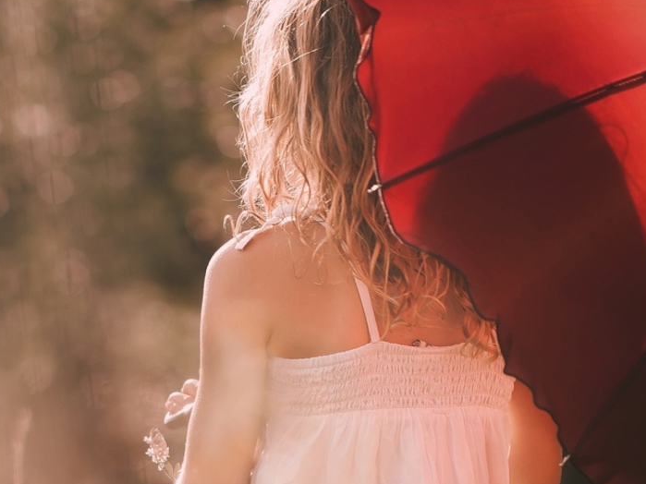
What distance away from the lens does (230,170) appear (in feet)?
28.7

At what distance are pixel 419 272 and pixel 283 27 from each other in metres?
0.49

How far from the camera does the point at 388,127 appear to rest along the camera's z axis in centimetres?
159

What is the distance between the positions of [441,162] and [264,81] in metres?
0.38

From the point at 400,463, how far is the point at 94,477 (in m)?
7.52

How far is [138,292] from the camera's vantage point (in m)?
9.78

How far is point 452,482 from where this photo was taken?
68.5 inches

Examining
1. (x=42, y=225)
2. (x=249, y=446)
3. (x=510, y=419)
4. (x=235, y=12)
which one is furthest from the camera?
(x=42, y=225)

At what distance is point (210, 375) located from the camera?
162 cm

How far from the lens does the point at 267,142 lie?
185cm

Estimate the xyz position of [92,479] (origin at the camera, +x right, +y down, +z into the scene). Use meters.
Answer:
(-1.98, 2.07, 8.68)

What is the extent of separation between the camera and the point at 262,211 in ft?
6.41

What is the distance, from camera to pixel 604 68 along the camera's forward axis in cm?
185

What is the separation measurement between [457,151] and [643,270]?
1.35ft

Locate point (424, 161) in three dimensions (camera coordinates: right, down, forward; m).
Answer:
(0.15, -0.12, 1.62)

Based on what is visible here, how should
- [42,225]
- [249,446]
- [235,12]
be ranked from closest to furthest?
[249,446] → [235,12] → [42,225]

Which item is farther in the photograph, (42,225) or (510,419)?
(42,225)

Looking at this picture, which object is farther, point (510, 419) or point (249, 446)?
point (510, 419)

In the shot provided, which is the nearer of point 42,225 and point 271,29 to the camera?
point 271,29

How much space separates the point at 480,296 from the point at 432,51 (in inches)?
15.3

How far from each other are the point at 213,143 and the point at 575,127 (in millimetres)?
8533

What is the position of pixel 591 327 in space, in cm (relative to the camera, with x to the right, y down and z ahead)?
(41, 14, 175)

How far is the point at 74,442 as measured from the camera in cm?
901
